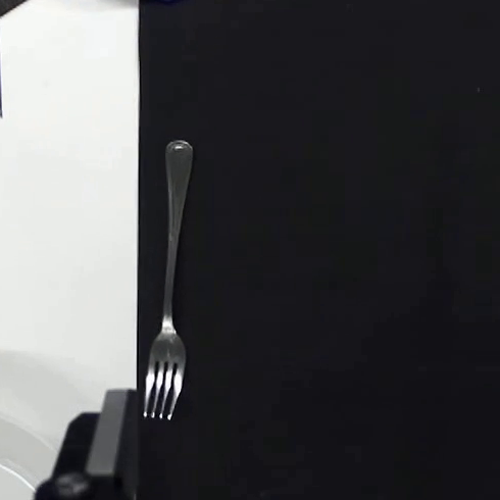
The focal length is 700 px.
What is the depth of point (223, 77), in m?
0.45
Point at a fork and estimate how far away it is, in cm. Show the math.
Location: (163, 383)
Edges: (161, 416), (185, 141)
Span in pixels = √((185 - 161)² + (416 - 141)²) = 276 px
Physical span ≈ 18.7 cm
Depth = focal length · physical span / span in pixels = 700 · 18.7 / 276 = 47.4 cm
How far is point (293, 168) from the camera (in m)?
0.45
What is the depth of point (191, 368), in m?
0.48
